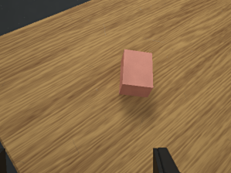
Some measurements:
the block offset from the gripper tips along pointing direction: 16.0 cm
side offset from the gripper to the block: Right by 3.8 cm
